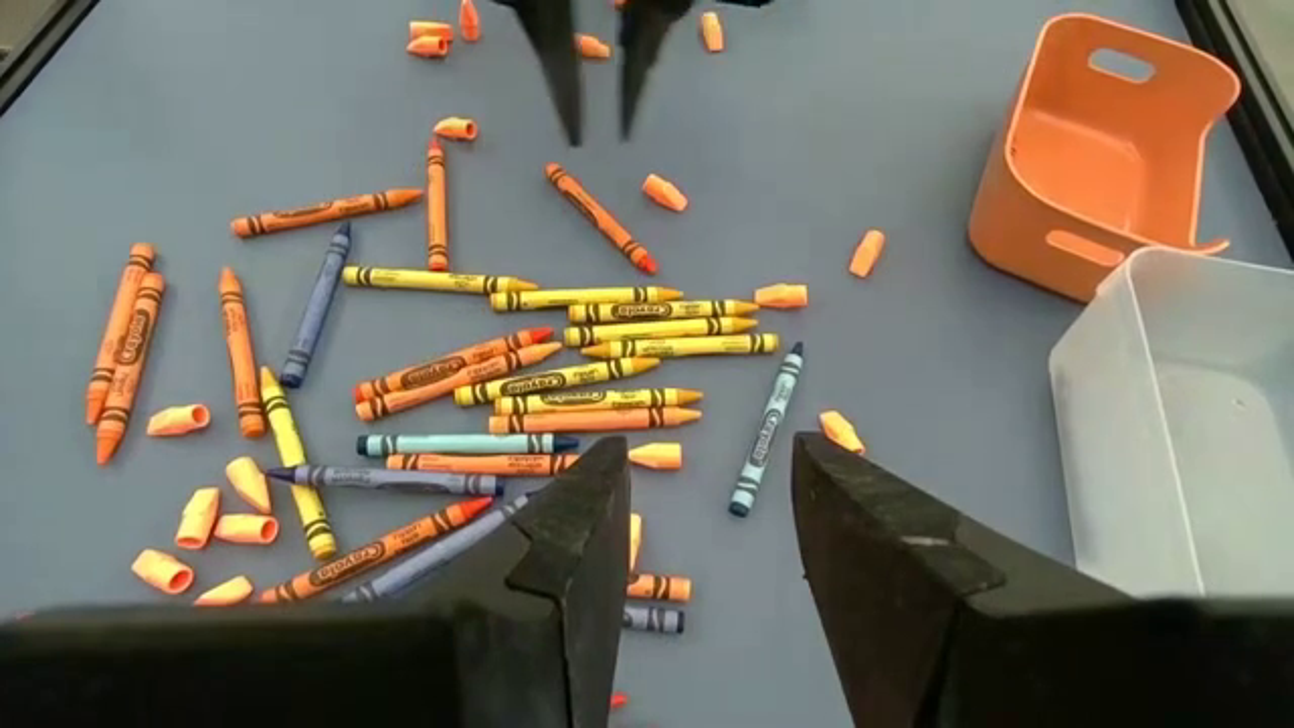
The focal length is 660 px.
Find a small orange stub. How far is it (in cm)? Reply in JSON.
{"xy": [164, 573], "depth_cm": 24.3}
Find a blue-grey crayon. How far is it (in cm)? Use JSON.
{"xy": [411, 482], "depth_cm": 26.7}
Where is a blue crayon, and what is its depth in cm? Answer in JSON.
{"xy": [338, 249], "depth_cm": 32.0}
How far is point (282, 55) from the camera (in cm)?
39.0
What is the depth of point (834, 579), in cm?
8.6
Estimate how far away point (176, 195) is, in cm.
33.7
